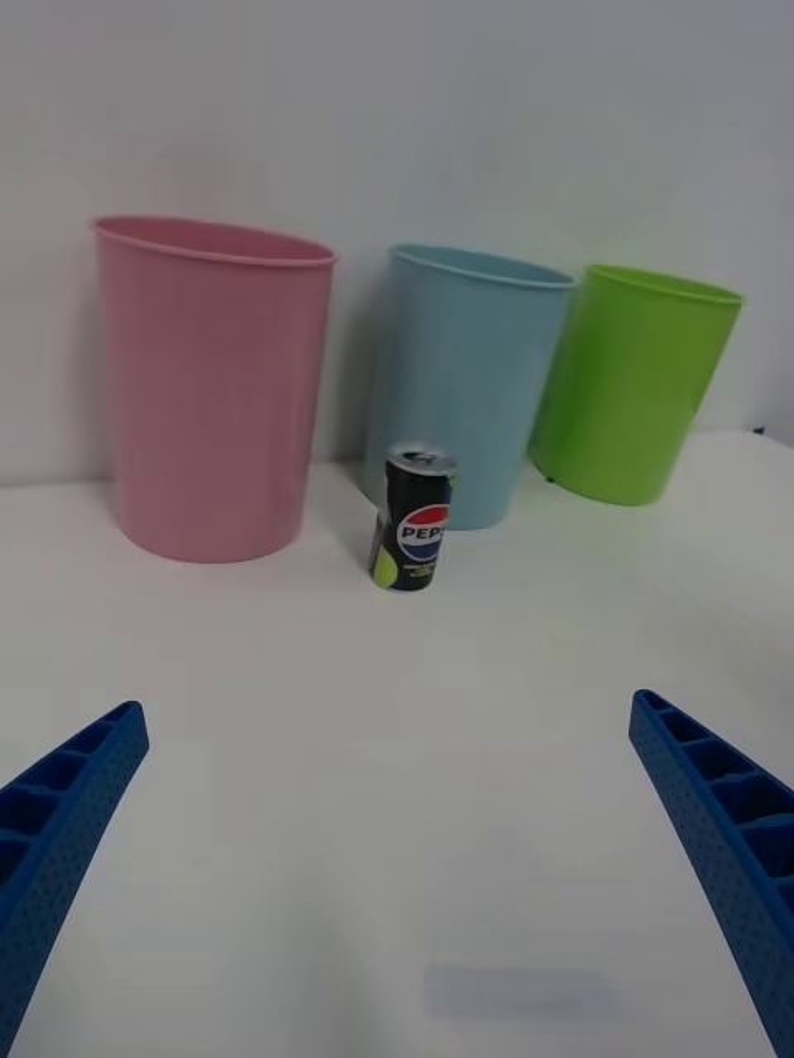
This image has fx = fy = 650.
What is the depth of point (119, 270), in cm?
39.4
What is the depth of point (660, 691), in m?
0.429
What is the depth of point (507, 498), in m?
0.617
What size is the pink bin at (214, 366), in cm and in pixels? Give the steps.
Actual size ~ 26.1 cm
Edges: (173, 557), (217, 226)
Size in pixels = sqrt((217 - 173)**2 + (557 - 226)**2) = 334 px
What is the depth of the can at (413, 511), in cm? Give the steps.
Actual size ~ 11.1 cm
Edges: (400, 590), (424, 445)
Size in pixels = sqrt((424 - 400)**2 + (590 - 445)**2) = 147 px
Distance = focal length * actual size / size in pixels = 650 * 11.1 / 147 = 49.1 cm
